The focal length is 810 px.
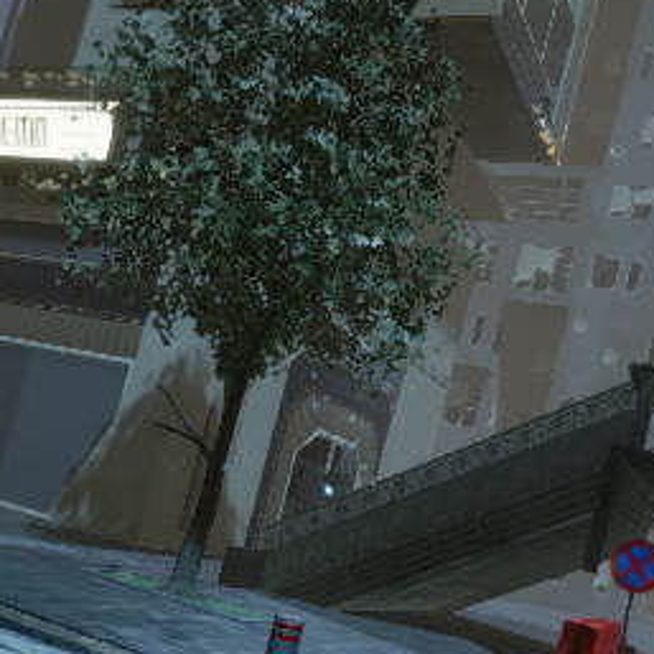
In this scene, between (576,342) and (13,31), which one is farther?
(576,342)

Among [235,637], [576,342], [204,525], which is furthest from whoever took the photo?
[576,342]

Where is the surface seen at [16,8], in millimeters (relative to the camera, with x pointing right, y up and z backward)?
(-6452, 6475, -20267)

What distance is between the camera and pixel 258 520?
17.5m

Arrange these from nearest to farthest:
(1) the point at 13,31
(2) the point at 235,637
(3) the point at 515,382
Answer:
(2) the point at 235,637
(1) the point at 13,31
(3) the point at 515,382

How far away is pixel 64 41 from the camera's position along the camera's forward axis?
1915 cm

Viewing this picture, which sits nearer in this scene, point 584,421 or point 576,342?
point 584,421

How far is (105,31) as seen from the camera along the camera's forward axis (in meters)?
18.6

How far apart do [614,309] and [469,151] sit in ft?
40.0

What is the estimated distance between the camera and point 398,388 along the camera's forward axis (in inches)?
897

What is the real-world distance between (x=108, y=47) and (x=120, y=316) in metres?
5.77

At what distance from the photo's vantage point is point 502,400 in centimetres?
3667

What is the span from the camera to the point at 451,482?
37.5ft

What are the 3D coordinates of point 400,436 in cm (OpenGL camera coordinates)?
(218, -324, -2305)

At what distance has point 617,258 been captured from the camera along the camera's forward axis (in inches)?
1299

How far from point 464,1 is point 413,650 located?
45.7ft

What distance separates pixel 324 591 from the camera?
1173 cm

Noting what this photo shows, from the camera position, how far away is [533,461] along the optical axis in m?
11.0

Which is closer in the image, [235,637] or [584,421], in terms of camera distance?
[235,637]

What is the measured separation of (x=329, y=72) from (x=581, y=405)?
5281 millimetres

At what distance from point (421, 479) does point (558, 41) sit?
50.3ft

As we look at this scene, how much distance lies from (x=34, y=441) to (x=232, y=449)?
3.72 meters

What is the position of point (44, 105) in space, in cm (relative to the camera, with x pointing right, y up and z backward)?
(-517, 390, -1737)
